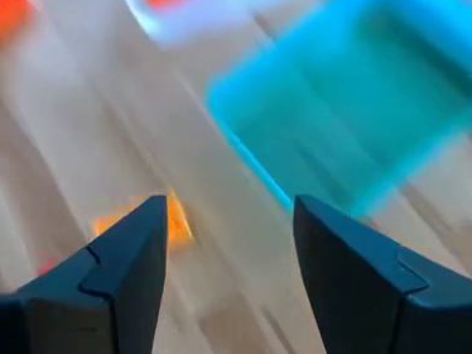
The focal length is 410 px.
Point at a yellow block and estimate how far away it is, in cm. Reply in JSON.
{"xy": [179, 233], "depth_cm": 30.0}
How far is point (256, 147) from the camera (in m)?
0.334
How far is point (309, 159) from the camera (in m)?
0.325
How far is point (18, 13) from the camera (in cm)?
40.2
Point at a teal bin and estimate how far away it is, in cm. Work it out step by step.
Pixel: (398, 68)
Edges: (314, 14), (427, 158)
Span in pixels = √((427 − 314)² + (158 − 14)²) = 183 px
Real span ≈ 14.4 cm
Depth = focal length × real span ÷ span in pixels = 410 × 14.4 ÷ 183 = 32.3 cm
